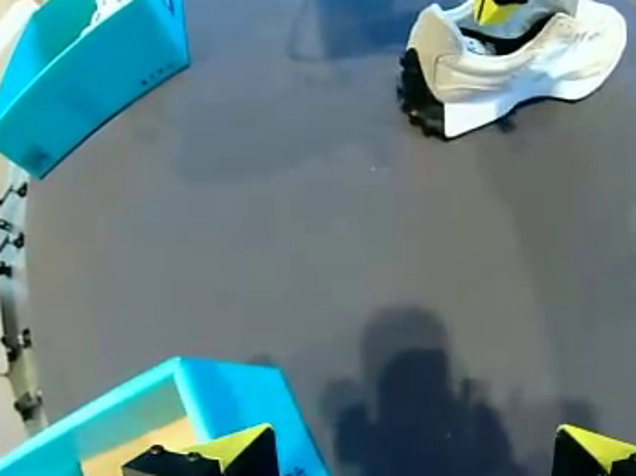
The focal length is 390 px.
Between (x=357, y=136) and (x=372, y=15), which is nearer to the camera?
(x=357, y=136)

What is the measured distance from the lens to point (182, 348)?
34.2 cm

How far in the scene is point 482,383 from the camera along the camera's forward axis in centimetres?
26.7

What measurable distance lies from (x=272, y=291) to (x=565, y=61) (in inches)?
13.59

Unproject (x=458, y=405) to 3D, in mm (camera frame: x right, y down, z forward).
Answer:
(105, 130, 266)

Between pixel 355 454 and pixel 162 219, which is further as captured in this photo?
pixel 162 219

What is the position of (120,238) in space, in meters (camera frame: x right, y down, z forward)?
(-0.230, -0.006, 0.408)

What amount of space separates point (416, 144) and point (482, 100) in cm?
7.5

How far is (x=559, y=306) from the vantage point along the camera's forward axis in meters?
0.270

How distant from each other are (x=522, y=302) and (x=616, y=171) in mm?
174

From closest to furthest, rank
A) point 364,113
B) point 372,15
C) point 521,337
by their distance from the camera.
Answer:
point 521,337, point 364,113, point 372,15

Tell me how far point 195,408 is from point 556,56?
38.1 cm

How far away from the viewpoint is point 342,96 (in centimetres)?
39.3

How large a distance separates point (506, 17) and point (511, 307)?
0.777 feet

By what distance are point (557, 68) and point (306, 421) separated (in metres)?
0.388

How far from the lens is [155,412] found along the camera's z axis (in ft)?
0.828

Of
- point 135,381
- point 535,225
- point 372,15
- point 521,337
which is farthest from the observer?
point 372,15

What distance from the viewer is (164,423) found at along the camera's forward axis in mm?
307

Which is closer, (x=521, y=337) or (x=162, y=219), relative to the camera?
(x=521, y=337)

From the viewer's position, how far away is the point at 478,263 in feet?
0.983

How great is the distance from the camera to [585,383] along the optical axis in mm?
243

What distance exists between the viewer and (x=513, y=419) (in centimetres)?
25.0

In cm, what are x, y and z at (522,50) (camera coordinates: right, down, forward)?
(15.6, -16.2, 26.3)
